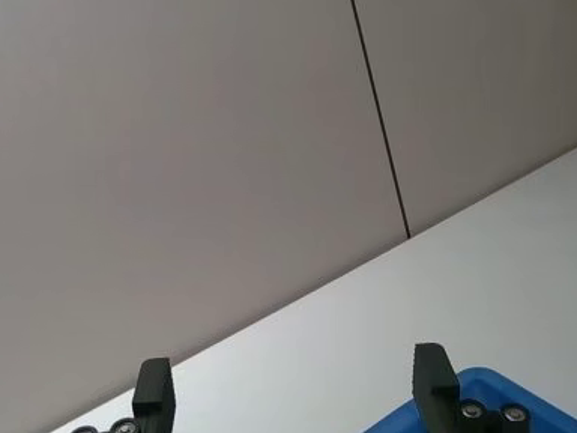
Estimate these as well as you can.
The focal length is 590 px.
What's the depth of the surface at column 140, row 169 in this frame? Answer: I'd estimate 0.505 m.
Tell me by how much the surface at column 230, row 360 is farther from the camera than the surface at column 9, row 200. Answer: Roughly 0.074 m farther from the camera.
how far away is the surface at column 145, row 402 from the surface at column 140, row 169 Answer: ~0.362 m
